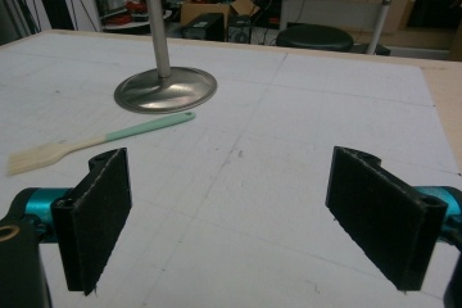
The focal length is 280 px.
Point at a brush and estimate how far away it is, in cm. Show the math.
Location: (102, 140)
Opposite edges: (8, 165), (193, 112)
Apparent span = √((193 − 8)² + (165 − 112)²) = 192 px
True span ≈ 20.6 cm
Depth = focal length × true span / apparent span = 280 × 20.6 / 192 = 30.0 cm
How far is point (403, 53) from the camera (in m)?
2.054
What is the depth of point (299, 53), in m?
0.471
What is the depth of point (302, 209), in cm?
21.5
